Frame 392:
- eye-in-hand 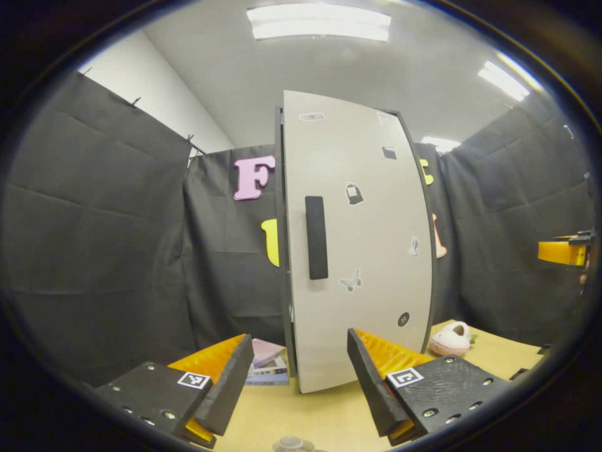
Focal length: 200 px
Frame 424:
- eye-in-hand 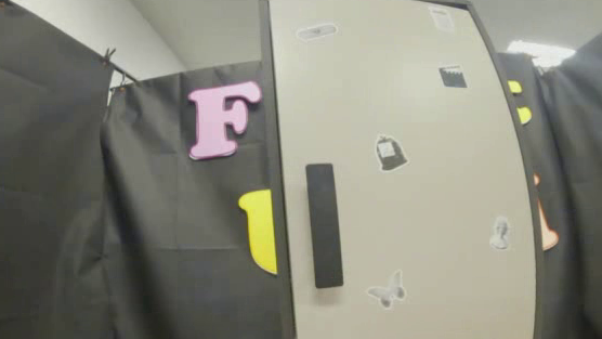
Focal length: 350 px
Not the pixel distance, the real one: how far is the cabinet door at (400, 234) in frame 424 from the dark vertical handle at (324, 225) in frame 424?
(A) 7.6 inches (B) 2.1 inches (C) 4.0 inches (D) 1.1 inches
(C)

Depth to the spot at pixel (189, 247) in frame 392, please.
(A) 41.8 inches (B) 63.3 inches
(A)

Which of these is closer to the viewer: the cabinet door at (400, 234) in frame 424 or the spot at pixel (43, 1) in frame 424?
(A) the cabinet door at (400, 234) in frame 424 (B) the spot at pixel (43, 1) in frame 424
(A)

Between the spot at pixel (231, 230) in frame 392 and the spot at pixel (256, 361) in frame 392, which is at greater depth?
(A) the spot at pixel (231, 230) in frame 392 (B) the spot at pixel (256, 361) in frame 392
(A)

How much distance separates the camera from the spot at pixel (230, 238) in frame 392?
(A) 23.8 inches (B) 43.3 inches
(B)

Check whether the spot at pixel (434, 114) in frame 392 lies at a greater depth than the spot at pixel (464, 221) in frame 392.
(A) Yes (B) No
(A)

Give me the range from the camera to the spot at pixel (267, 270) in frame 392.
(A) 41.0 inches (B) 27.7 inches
(A)

